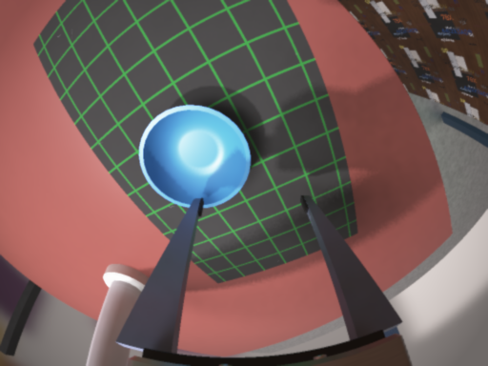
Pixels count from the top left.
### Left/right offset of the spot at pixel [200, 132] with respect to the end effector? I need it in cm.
I'd say 4.1 centimetres left.

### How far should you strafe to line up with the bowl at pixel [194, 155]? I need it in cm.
Looks like 4.8 centimetres left.

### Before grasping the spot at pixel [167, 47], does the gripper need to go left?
Yes

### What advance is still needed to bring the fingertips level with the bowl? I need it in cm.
Roughly 2.4 centimetres ahead of the tips.

